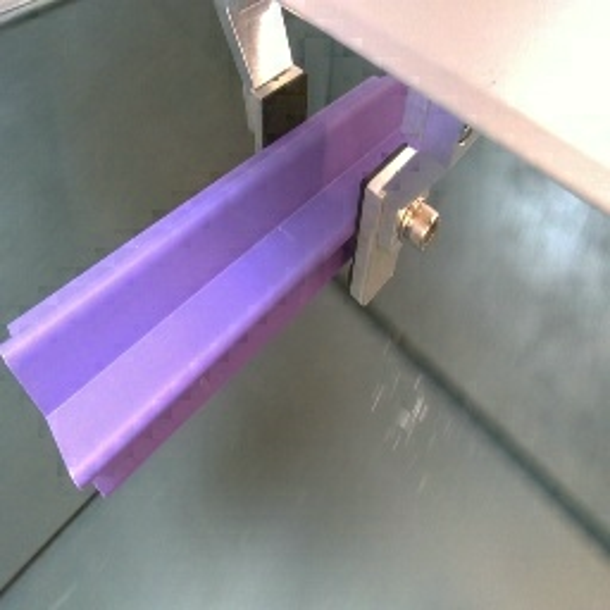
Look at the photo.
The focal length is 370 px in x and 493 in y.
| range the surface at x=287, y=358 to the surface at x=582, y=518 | 0.24 meters. |
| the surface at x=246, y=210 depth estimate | 0.13 meters. |
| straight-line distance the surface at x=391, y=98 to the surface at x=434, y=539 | 0.22 meters. |
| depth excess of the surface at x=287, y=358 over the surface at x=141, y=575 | 0.07 meters. |
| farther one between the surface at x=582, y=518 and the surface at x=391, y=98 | The surface at x=582, y=518. |
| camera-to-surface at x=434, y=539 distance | 0.26 meters. |
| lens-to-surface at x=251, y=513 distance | 0.26 meters. |
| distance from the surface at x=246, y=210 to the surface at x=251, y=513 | 0.19 meters. |
